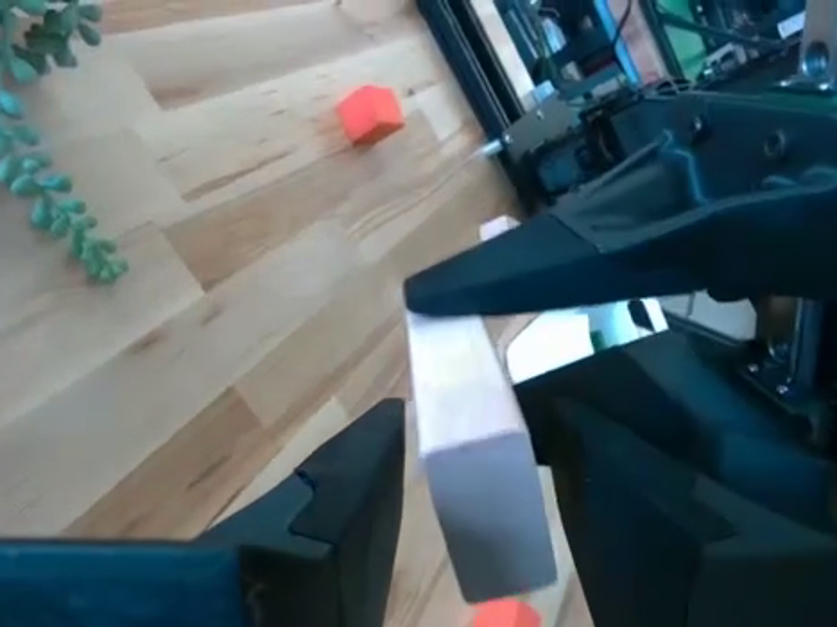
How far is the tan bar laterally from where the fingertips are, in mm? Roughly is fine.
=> 4 millimetres to the left
